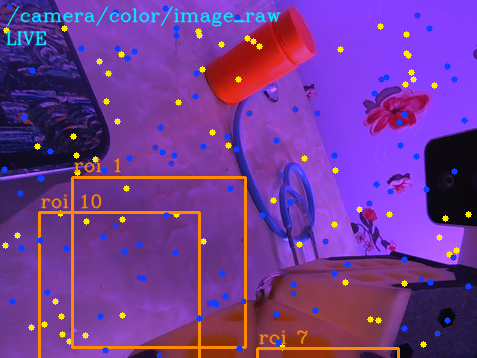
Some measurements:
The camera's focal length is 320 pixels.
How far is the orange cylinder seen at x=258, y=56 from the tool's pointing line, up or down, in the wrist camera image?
Just 3.9 cm up.
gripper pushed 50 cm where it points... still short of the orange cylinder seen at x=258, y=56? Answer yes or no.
no
